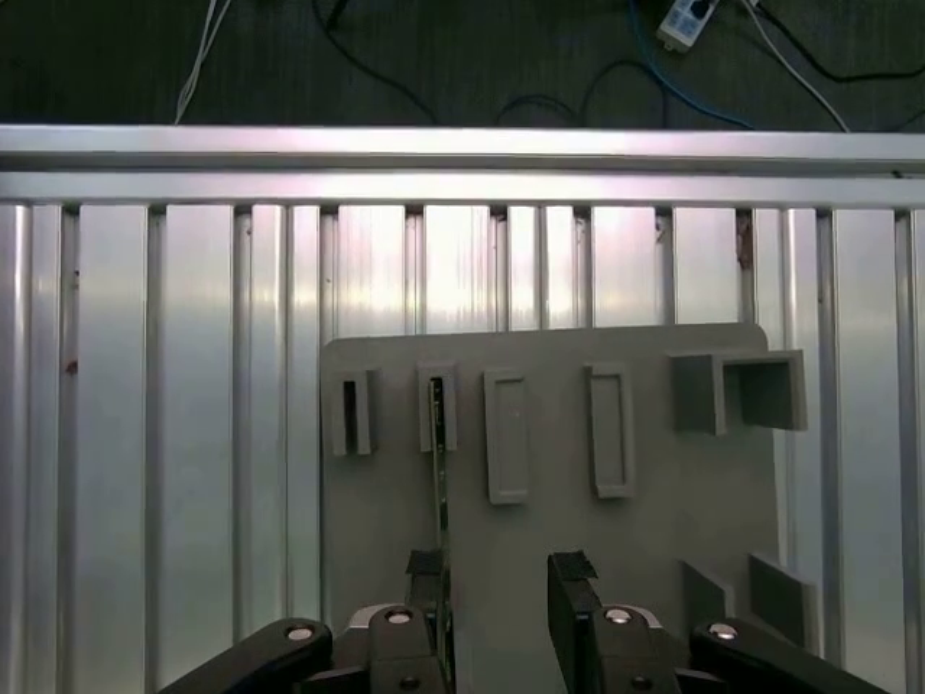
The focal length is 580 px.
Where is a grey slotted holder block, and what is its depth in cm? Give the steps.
Location: (701, 506)
Edge pixels: (323, 520), (775, 503)
Span in the image = √((775 − 323)² + (520 − 503)²) = 452 px
Physical span ≈ 20.8 cm
Distance from the camera = focal length × physical span / span in the image = 580 × 20.8 / 452 = 26.7 cm
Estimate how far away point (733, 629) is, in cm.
10.6
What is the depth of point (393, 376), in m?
0.258
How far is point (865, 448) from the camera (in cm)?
27.3
